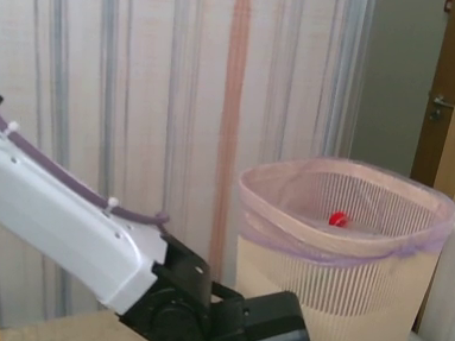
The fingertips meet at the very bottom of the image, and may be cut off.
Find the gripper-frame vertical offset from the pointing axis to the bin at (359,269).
24.5 centimetres down
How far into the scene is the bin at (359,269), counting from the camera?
49.7 centimetres
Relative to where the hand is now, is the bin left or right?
right
